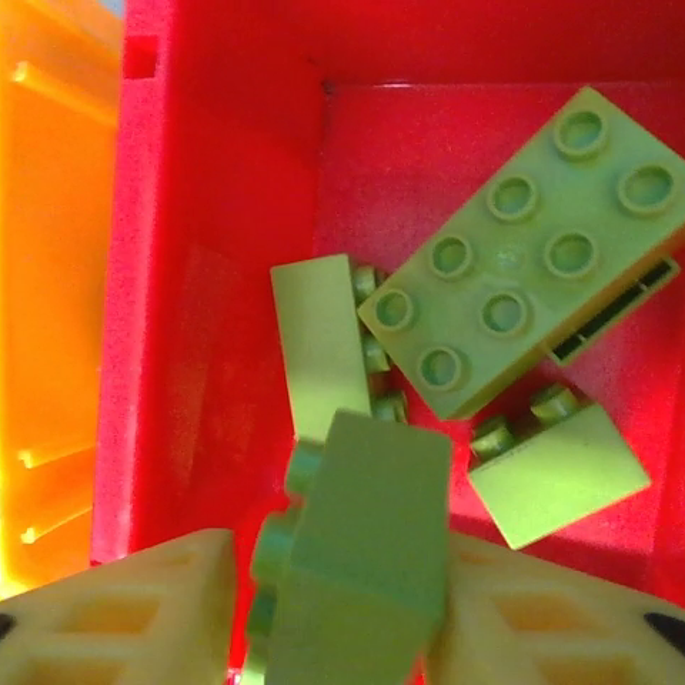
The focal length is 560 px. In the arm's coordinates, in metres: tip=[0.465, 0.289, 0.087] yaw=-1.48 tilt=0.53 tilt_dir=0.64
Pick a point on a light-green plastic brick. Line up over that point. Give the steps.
Light-green plastic brick: pixel (356, 543)
Where the gripper would land: (322, 555)
Error right in the picture ~ 0.011 m
Error up in the picture ~ 0.011 m
Picture right, in the arm's axes = (cos(yaw), sin(yaw)) = (cos(-1.48), sin(-1.48)) = (0.091, -0.996)
Picture up, in the arm's axes = (-sin(yaw), cos(yaw)) = (0.996, 0.091)
Move = error right * picture right + error up * picture up = 0.011 * (0.091, -0.996) + 0.011 * (0.996, 0.091) = (0.012, -0.010) m
Target = tip + move = (0.465, 0.289) + (0.012, -0.010) = (0.477, 0.279) m
Length of the move = sqrt(0.012**2 + (-0.010)**2) = 0.016 m
Lined up to begin with (within 0.02 m)? 0.016 < 0.02, so yes
